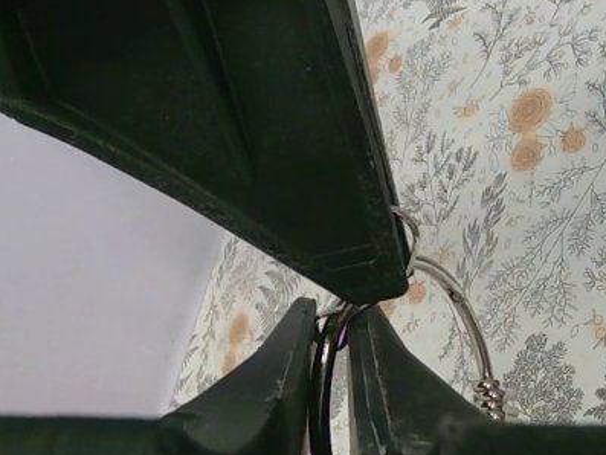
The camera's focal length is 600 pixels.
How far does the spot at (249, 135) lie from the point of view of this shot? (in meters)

0.108 m

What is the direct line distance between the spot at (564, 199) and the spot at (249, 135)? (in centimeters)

36.3 cm

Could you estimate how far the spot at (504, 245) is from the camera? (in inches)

17.4 in

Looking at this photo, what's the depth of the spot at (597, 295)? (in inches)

14.5 in

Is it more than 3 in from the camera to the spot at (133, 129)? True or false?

true

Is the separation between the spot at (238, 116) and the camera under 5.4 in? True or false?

true

